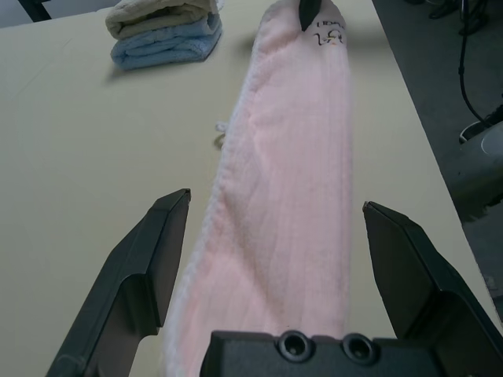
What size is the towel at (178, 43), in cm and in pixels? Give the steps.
Physical span ≈ 16.0 cm
Opposite edges: (114, 62), (221, 32)
Span in pixels = sqrt((221 - 114)^2 + (62 - 32)^2) = 111 px
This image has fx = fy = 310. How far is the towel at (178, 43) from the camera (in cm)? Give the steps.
Distance = focal length * physical span / span in pixels = 310 * 16.0 / 111 = 44.7 cm
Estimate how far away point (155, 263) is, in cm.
8.2
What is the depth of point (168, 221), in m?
0.097
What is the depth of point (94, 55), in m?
0.514
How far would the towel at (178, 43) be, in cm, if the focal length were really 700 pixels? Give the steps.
Distance = focal length * physical span / span in pixels = 700 * 16.0 / 111 = 100.9 cm
